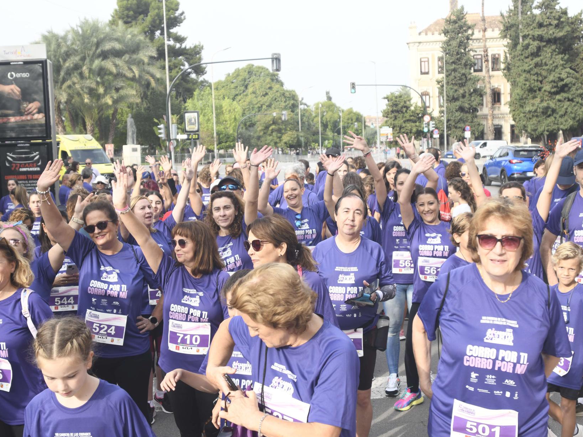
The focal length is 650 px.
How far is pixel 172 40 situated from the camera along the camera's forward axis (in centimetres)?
6240

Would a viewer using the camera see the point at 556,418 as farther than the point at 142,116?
No

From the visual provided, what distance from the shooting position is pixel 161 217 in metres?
7.42

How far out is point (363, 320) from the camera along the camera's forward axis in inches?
185

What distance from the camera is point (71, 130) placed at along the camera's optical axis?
1819 inches

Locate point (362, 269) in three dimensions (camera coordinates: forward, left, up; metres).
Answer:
(4.72, -0.51, -0.37)

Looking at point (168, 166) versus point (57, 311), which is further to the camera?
point (168, 166)

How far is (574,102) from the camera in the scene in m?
53.3

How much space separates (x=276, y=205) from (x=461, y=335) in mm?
5518

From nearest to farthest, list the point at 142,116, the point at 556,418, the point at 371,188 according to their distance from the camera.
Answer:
the point at 556,418 < the point at 371,188 < the point at 142,116

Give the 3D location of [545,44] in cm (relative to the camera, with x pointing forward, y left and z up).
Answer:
(5331, -2084, 1428)

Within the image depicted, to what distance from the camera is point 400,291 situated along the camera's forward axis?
6422mm

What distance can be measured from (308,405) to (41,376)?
205 cm

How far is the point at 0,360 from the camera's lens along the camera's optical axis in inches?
149

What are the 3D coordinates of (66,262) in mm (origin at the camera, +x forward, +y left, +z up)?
(5633, 1938, -379)

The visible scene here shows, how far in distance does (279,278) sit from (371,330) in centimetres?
240

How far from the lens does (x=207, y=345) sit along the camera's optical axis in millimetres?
4056

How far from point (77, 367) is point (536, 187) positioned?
7244 millimetres

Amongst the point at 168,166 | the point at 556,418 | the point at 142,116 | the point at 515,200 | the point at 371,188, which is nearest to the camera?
the point at 515,200

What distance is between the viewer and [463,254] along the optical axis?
15.4 feet

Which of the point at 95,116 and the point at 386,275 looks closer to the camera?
the point at 386,275

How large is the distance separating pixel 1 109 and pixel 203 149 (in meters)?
9.36

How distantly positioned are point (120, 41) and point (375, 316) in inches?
1735
